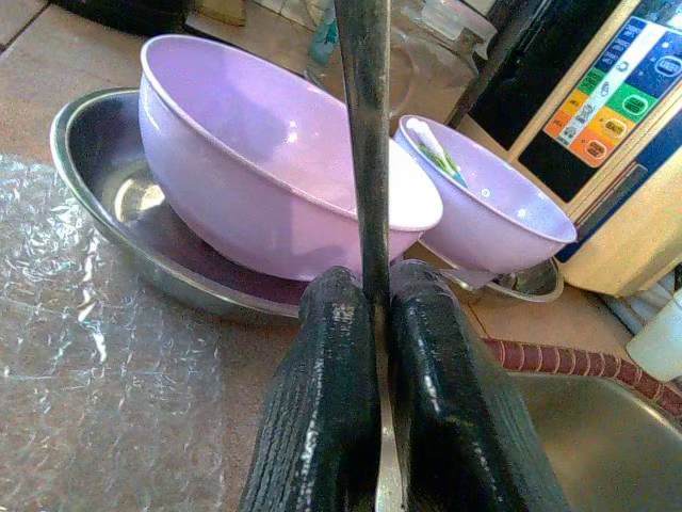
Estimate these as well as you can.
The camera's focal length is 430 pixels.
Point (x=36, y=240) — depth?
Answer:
15.7 centimeters.
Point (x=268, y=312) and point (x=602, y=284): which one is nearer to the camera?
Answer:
Point (x=268, y=312).
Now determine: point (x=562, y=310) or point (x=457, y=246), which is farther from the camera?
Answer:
Point (x=562, y=310).
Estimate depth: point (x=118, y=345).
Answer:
14.1 centimeters.
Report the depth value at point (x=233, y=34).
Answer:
50.8 centimeters.
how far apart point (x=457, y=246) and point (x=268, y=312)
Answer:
14.7 centimeters.
